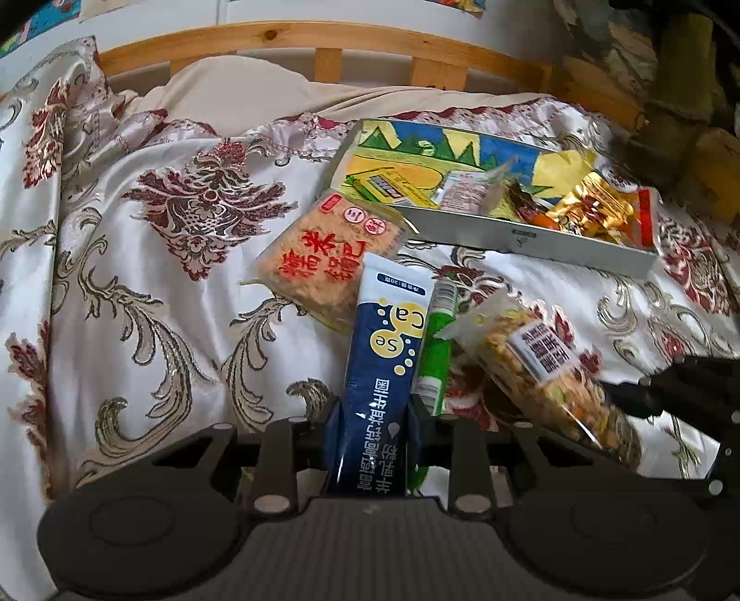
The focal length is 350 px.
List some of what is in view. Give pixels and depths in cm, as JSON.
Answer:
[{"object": "blue packet", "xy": [383, 370], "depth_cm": 14.8}]

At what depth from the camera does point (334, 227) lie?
244mm

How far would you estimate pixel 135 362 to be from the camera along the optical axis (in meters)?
0.148

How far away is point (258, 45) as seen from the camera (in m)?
0.414

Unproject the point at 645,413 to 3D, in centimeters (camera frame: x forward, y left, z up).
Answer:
(13.4, -14.4, -4.9)

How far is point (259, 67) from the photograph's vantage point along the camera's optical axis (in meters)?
0.404

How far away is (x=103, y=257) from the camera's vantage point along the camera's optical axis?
7.18 inches

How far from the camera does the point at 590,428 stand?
0.466 feet

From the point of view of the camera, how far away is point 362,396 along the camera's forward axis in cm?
14.0

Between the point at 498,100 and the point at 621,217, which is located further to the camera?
the point at 498,100

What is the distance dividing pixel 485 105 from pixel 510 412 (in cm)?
56.3

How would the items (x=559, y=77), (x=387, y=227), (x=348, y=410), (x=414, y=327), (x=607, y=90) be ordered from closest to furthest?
(x=348, y=410), (x=414, y=327), (x=387, y=227), (x=607, y=90), (x=559, y=77)

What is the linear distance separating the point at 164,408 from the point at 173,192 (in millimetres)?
219

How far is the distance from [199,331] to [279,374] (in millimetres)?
60

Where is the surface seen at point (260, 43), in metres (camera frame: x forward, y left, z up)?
(0.411, 0.189, 0.467)

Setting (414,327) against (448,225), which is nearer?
(414,327)

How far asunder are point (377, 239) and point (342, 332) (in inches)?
3.01

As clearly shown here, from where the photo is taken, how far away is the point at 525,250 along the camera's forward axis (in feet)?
0.931
